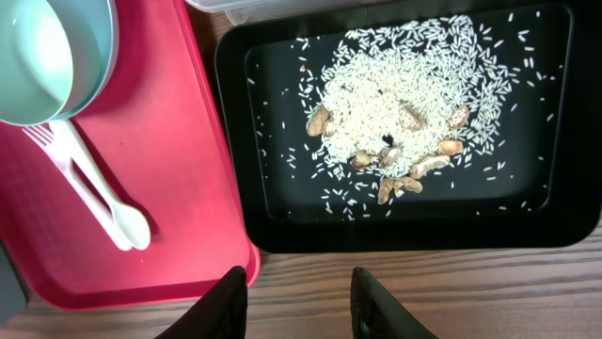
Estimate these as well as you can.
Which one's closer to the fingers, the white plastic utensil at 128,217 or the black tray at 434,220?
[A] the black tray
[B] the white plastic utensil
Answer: [A]
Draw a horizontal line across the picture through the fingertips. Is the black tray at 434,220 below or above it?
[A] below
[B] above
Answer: [B]
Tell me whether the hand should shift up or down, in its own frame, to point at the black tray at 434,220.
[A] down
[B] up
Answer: [A]
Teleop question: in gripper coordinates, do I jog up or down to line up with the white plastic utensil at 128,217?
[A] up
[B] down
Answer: [B]
